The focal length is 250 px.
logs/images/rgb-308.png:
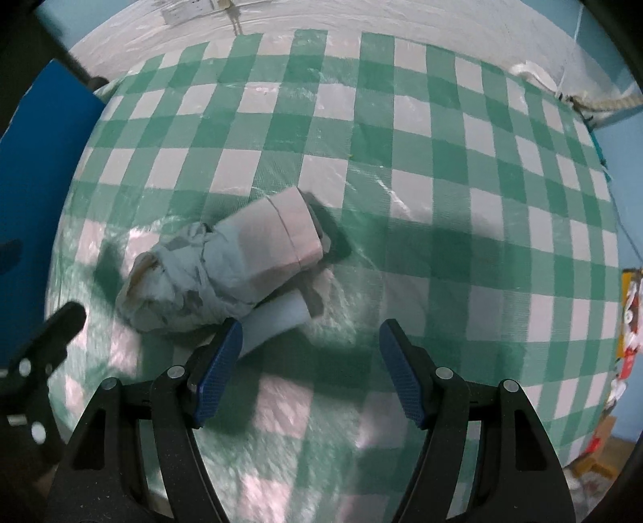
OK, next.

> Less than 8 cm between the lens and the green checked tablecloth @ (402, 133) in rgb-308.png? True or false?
False
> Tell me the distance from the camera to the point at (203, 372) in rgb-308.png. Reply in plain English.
Estimated at 7.3 cm.
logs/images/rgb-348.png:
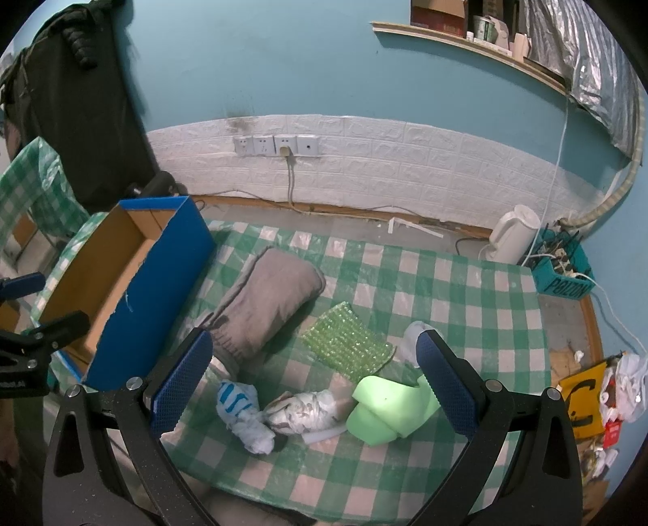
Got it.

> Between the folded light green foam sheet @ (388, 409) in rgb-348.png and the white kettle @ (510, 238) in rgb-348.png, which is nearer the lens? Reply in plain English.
The folded light green foam sheet is in front.
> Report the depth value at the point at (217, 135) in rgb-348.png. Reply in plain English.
Roughly 83.6 cm.
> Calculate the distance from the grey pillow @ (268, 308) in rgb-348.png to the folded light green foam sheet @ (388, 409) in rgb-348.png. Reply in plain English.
Somewhere around 19.1 cm.
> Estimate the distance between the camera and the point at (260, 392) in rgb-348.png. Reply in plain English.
It's roughly 27.5 cm from the lens.
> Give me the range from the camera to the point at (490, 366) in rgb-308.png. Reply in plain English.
Looks like 12.0 cm.
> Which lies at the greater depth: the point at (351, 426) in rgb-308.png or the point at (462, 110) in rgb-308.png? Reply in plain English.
The point at (462, 110) in rgb-308.png, by depth.
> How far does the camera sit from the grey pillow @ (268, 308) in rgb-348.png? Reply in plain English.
That's 30.2 cm.
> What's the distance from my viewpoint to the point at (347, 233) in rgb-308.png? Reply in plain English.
Maybe 14.4 cm.
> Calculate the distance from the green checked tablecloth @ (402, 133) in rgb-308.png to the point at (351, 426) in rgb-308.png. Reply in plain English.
It comes to 19.1 cm.
